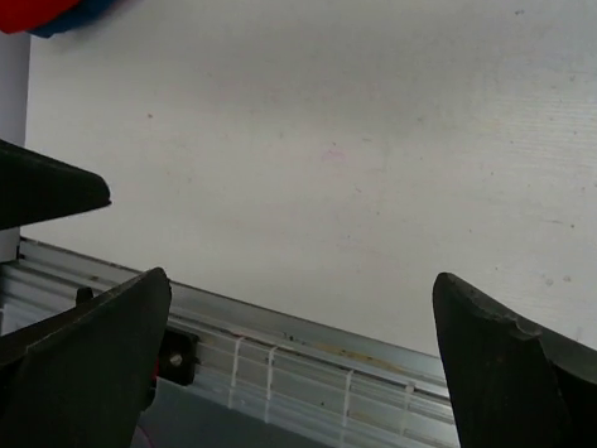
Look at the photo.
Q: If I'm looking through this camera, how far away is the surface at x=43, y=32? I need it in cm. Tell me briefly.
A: Seen from the camera, the surface at x=43, y=32 lies at a depth of 67.2 cm.
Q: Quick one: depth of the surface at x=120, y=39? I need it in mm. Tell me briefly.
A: The camera sees the surface at x=120, y=39 at a depth of 677 mm.
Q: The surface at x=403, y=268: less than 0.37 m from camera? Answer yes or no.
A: No.
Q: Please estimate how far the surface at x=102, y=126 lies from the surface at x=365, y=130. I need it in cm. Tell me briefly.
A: From the surface at x=102, y=126 to the surface at x=365, y=130 it is 39.3 cm.
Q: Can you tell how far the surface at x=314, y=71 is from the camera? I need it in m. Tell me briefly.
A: Relative to the camera, the surface at x=314, y=71 sits at a depth of 0.544 m.
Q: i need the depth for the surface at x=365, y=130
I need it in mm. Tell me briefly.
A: The range from the camera to the surface at x=365, y=130 is 521 mm.
